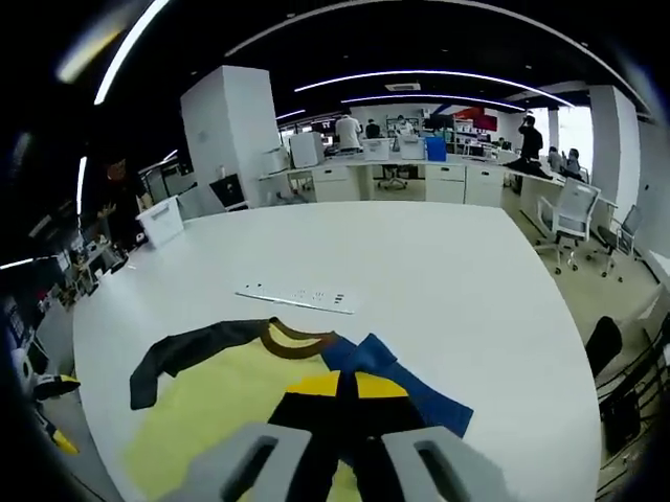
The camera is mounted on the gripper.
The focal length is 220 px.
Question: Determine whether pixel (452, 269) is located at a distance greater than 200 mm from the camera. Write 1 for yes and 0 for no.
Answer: 1

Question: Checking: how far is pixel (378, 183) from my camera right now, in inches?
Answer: 160.0 in

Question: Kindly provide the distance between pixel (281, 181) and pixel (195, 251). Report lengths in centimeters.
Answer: 231.7 cm

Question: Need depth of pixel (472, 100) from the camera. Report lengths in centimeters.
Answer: 371.7 cm

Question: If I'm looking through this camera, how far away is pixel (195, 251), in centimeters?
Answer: 74.5 cm

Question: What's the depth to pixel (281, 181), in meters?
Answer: 2.755 m

